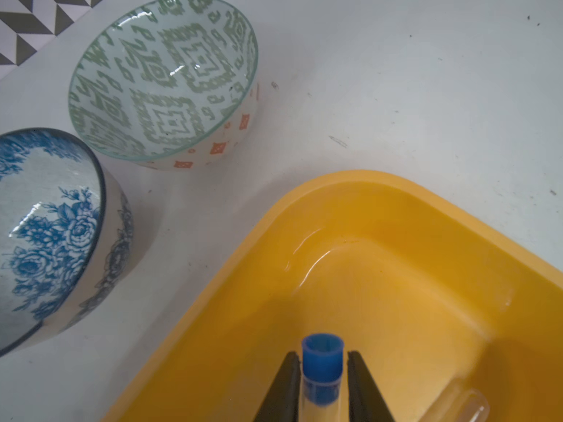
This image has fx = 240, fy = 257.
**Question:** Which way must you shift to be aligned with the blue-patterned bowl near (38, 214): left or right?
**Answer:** left

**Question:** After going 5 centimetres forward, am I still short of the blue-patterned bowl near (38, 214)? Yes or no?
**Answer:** Yes.

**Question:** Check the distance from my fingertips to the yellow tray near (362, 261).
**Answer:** About 6.8 centimetres.

